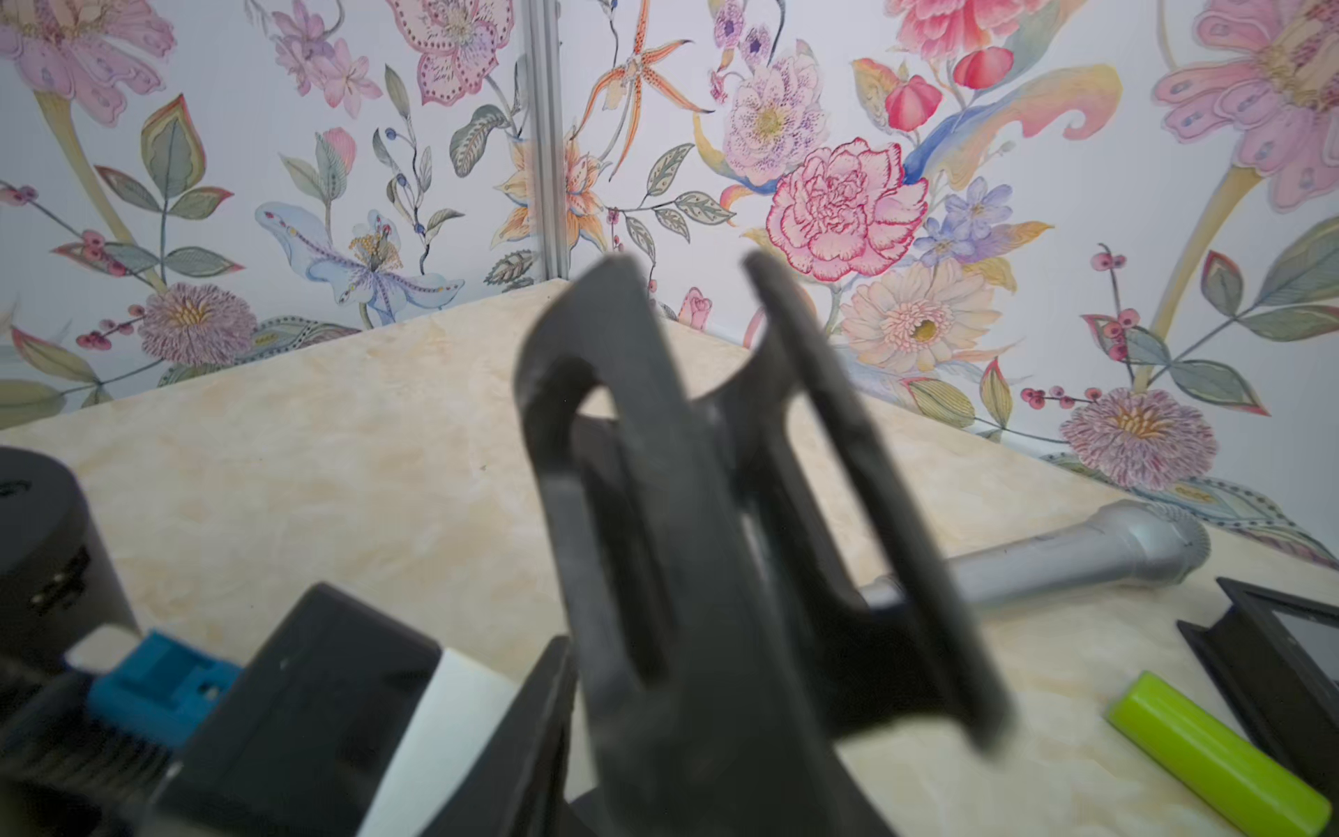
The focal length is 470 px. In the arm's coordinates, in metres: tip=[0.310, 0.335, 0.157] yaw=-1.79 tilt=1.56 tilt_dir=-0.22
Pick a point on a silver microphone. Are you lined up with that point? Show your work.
Silver microphone: at (1141, 545)
Spot straight below the gripper: below the picture
Error right in the picture: about 0.296 m
Error up in the picture: about 0.153 m
Picture right, in the arm's axes = (cos(yaw), sin(yaw)) = (cos(-1.79), sin(-1.79)) = (-0.217, -0.976)
Picture up, in the arm's axes = (-sin(yaw), cos(yaw)) = (0.976, -0.217)
Move = error right * picture right + error up * picture up = 0.296 * (-0.217, -0.976) + 0.153 * (0.976, -0.217) = (0.085, -0.322) m
New position = tip + move = (0.310, 0.335) + (0.085, -0.322) = (0.395, 0.013) m
Distance to move = sqrt(0.085^2 + (-0.322)^2) = 0.333 m
Lined up (within 0.02 m)? 0.333 >= 0.02, so no
